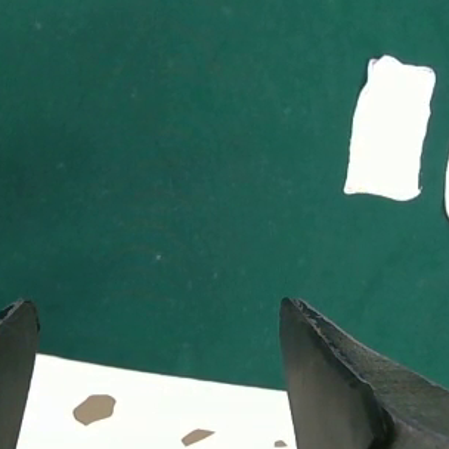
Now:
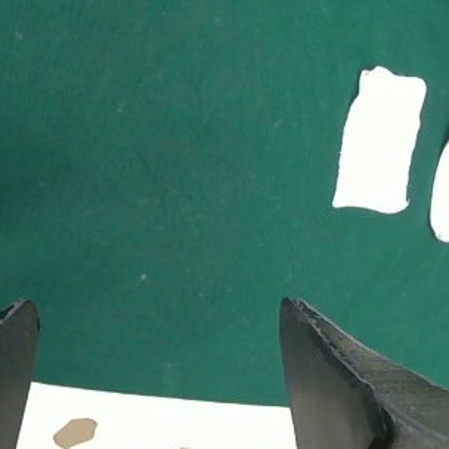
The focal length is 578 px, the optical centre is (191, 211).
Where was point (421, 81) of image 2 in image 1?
[430, 71]
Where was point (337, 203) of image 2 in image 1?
[348, 189]
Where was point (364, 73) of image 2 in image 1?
[372, 61]
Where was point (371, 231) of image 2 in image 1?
[384, 218]
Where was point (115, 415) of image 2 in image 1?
[134, 393]
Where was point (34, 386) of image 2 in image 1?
[55, 360]
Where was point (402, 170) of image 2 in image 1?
[414, 158]
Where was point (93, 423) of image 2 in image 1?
[112, 400]
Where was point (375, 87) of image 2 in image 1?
[384, 76]
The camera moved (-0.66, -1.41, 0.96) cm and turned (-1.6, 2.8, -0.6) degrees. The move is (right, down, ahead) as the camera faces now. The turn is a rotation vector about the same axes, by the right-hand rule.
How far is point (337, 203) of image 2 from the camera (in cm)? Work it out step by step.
In image 1: (348, 189)
Lens distortion: small
With the camera's turn undone = (348, 189) rotated by (1.6, -2.8, 0.6) degrees = (319, 175)
Shift in y = 175 - 203 = -28 px
Pixels from centre = 175 - 211 = -36 px
Depth = (focal length * move down - pixels from centre * move ahead) / shift = (578 * (-1.41) - (-36) * 0.96) / (-28) = (-814.98 - (-34.56)) / (-28) = -780.42 / (-28) = 27.9 cm
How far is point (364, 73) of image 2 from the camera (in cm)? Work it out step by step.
In image 1: (372, 61)
Lens distortion: small
With the camera's turn undone = (372, 61) rotated by (1.6, -2.8, 0.6) degrees = (344, 48)
Shift in y = 48 - 73 = -25 px
Pixels from centre = 48 - 211 = -163 px
Depth = (focal length * move down - pixels from centre * move ahead) / shift = (578 * (-1.41) - (-163) * 0.96) / (-25) = (-814.98 - (-156.48)) / (-25) = -658.5 / (-25) = 26.3 cm
